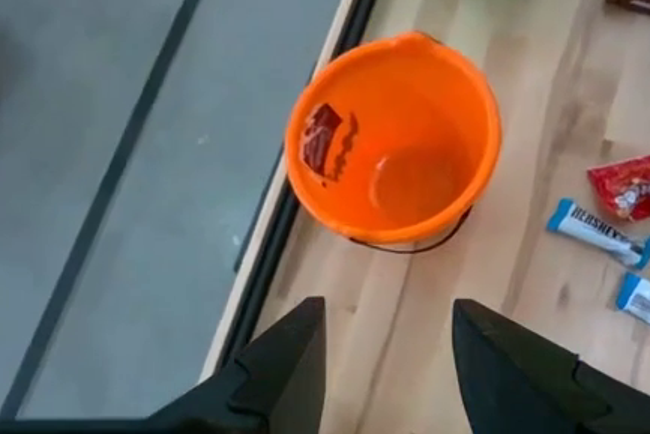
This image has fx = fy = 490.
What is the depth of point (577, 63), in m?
0.479
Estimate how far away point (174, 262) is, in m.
1.532
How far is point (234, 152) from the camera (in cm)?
155.8
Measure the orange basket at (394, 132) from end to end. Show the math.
Actual size ≈ 16.5 cm
Edges: (327, 226), (460, 55)
Size in pixels = √((460 − 327)² + (226 − 55)²) = 217 px
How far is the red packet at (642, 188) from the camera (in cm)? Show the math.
Actual size ≈ 5.2 cm
Edges: (636, 159), (649, 215)
Size in pixels = √((649 − 636)² + (215 − 159)²) = 57 px
Distance = focal length × actual size ÷ size in pixels = 490 × 5.2 ÷ 57 = 44.7 cm
